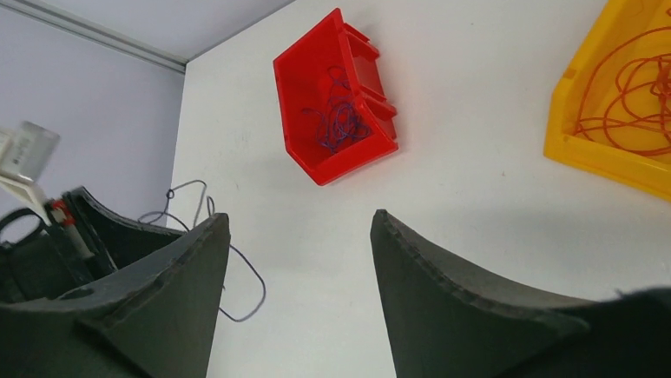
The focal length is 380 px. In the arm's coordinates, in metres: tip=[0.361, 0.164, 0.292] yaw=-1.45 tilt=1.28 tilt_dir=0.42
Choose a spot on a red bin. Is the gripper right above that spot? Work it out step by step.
Red bin: pixel (304, 148)
Spot straight below the gripper: (519, 250)
Offset right in the picture ≈ -0.212 m
Offset up in the picture ≈ 0.137 m
Picture right, in the arm's axes = (cos(yaw), sin(yaw)) = (cos(-1.45), sin(-1.45)) = (0.121, -0.993)
Picture up, in the arm's axes = (-sin(yaw), cos(yaw)) = (0.993, 0.121)
Move = offset right × picture right + offset up × picture up = -0.212 × (0.121, -0.993) + 0.137 × (0.993, 0.121) = (0.110, 0.227) m
New position = tip + move = (0.361, 0.164) + (0.110, 0.227) = (0.471, 0.391) m
Length of the move = √(0.110² + 0.227²) = 0.252 m
Lined up (within 0.02 m)? 0.252 ≥ 0.02, so no
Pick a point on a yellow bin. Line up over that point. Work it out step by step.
Yellow bin: pixel (595, 156)
Spot straight below the gripper: (519, 250)
Offset right in the picture ≈ 0.073 m
Offset up in the picture ≈ 0.062 m
Picture right, in the arm's axes = (cos(yaw), sin(yaw)) = (cos(-1.45), sin(-1.45)) = (0.121, -0.993)
Picture up, in the arm's axes = (-sin(yaw), cos(yaw)) = (0.993, 0.121)
Move = offset right × picture right + offset up × picture up = 0.073 × (0.121, -0.993) + 0.062 × (0.993, 0.121) = (0.070, -0.065) m
New position = tip + move = (0.361, 0.164) + (0.070, -0.065) = (0.431, 0.099) m
Length of the move = √(0.070² + (-0.065)²) = 0.096 m
Already lined up (within 0.02 m)? 0.096 ≥ 0.02, so no
